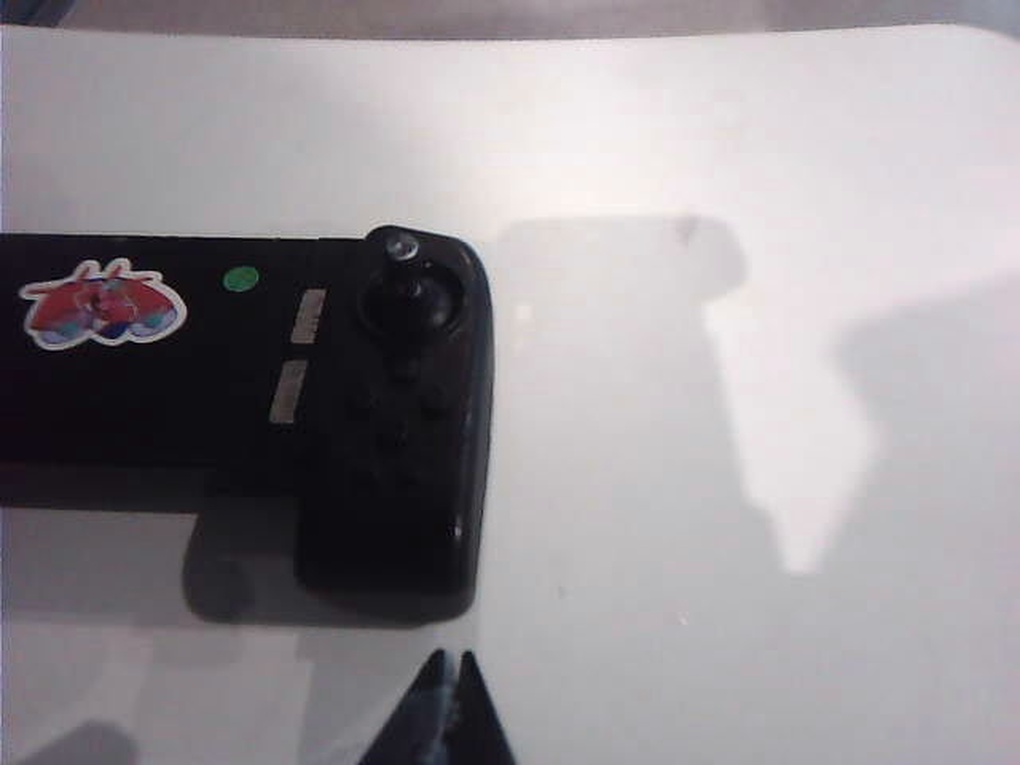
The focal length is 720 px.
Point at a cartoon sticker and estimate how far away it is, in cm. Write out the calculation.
Location: (112, 306)
Opposite edges: (30, 308), (178, 296)
Size in pixels = √((178 − 30)² + (308 − 296)²) = 148 px
Physical size ≈ 4.2 cm
Depth = focal length × physical size ÷ size in pixels = 720 × 4.2 ÷ 148 = 20.4 cm
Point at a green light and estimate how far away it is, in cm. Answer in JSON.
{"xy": [239, 279], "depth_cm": 21.3}
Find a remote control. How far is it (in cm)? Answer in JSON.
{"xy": [316, 370], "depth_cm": 18.5}
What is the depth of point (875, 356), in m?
0.224
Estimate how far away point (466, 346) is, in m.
0.185
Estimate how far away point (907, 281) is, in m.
0.239
